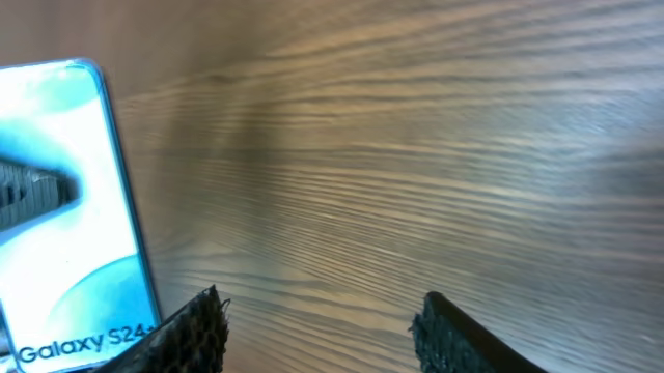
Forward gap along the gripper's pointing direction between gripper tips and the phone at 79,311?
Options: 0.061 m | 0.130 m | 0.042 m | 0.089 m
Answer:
0.061 m
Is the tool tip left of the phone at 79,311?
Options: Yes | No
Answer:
No
